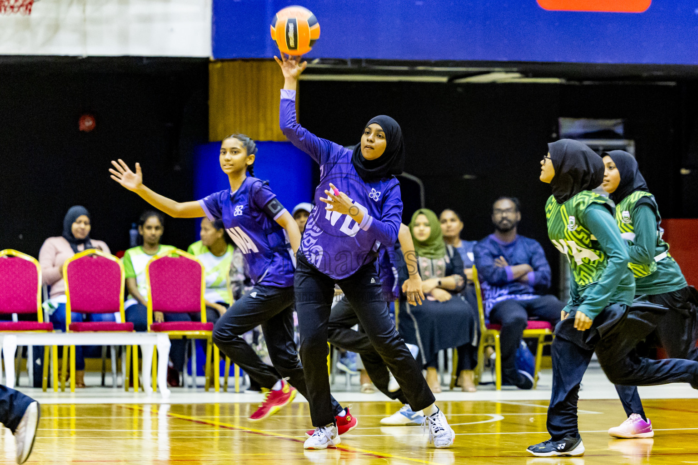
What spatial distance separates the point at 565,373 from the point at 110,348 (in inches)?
456

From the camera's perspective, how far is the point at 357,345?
11.6 meters

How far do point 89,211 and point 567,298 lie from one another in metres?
5.94

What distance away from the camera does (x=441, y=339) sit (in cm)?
1750

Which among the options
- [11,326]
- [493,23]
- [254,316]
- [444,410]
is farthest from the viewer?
[493,23]

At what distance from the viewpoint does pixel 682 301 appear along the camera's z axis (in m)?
11.2

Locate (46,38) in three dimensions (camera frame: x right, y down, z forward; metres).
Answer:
(-3.04, -1.95, 19.25)

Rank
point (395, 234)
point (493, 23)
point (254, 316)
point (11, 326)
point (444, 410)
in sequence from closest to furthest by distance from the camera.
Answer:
1. point (395, 234)
2. point (254, 316)
3. point (444, 410)
4. point (11, 326)
5. point (493, 23)

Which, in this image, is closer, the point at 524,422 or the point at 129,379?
the point at 524,422

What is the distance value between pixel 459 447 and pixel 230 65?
33.4ft

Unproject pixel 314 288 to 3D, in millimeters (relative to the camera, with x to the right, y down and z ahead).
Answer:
(-174, 281, 9602)

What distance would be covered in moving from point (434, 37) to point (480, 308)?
11.4 feet

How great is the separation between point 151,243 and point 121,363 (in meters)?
2.25

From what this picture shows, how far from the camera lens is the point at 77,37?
760 inches

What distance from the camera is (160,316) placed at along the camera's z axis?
699 inches

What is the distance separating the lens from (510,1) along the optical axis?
20297mm

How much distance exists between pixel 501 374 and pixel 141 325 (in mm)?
3423

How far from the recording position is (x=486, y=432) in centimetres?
1129

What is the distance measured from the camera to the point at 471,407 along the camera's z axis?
14437mm

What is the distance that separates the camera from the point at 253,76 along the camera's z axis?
64.4 feet

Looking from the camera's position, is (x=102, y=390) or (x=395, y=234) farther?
(x=102, y=390)

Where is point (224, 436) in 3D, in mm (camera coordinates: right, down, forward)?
(-710, 1162, 10906)

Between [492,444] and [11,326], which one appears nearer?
[492,444]
